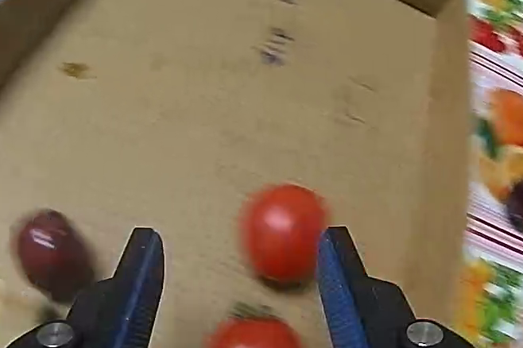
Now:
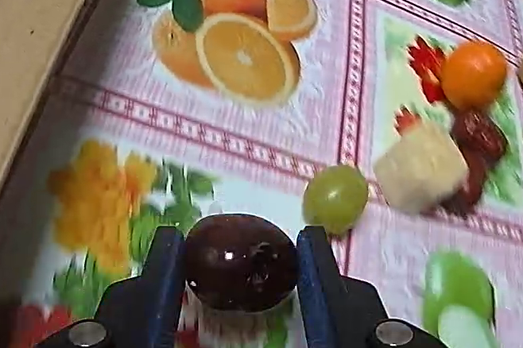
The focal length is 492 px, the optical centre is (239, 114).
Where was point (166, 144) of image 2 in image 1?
[494, 249]
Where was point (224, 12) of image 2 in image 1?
[511, 144]
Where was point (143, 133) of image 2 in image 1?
[481, 241]
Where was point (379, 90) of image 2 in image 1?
out of view
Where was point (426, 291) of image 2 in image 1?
out of view
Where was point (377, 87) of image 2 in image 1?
out of view
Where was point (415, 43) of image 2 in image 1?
out of view
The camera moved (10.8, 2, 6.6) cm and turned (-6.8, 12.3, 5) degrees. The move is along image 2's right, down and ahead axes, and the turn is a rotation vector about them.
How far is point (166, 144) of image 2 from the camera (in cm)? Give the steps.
Match in image 1: (494, 249)
Lens distortion: too large to triangulate
Depth ≈ 17.6 cm
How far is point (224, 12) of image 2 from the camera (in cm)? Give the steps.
Match in image 1: (511, 144)
Lens distortion: too large to triangulate
Depth ≈ 21.8 cm
